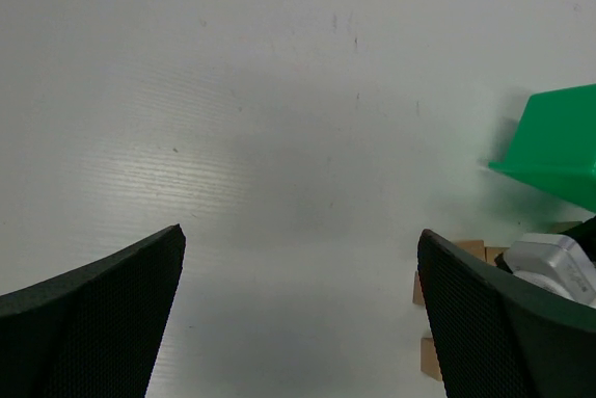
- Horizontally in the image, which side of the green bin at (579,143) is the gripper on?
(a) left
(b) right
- (a) left
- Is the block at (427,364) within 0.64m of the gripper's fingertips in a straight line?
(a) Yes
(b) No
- (a) Yes
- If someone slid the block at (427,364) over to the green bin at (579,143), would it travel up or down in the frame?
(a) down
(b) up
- (b) up
